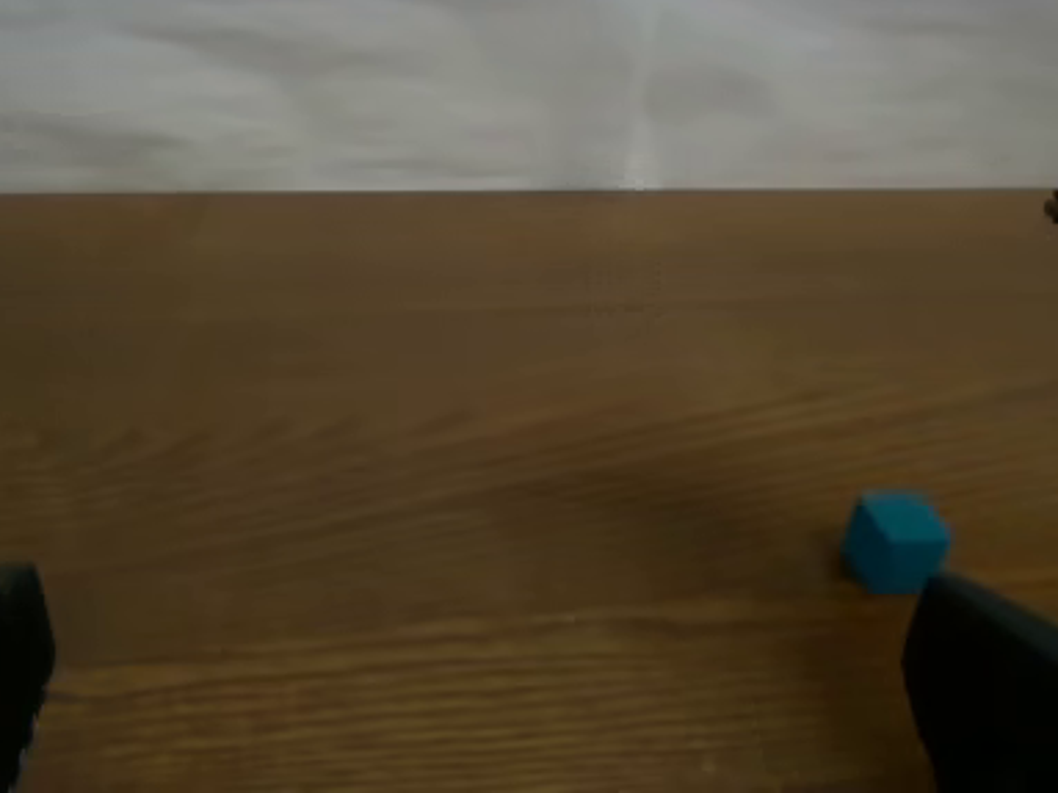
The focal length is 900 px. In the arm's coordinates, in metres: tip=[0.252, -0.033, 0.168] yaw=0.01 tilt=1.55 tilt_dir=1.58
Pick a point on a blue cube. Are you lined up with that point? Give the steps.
Blue cube: at (890, 540)
Going straight down, the gripper lands: below the image
Error right in the image ≈ 0.156 m
Error up in the image ≈ 0.190 m
Image right, in the arm's axes = (cos(yaw), sin(yaw)) = (cos(0.01), sin(0.01)) = (1.000, 0.010)
Image up, in the arm's axes = (-sin(yaw), cos(yaw)) = (-0.010, 1.000)
Move = error right × image right + error up × image up = 0.156 × (1.000, 0.010) + 0.190 × (-0.010, 1.000) = (0.154, 0.192) m
New position = tip + move = (0.252, -0.033) + (0.154, 0.192) = (0.406, 0.159) m
Length of the move = √(0.154² + 0.192²) = 0.246 m
Lined up (within 0.02 m)? 0.246 ≥ 0.02, so no
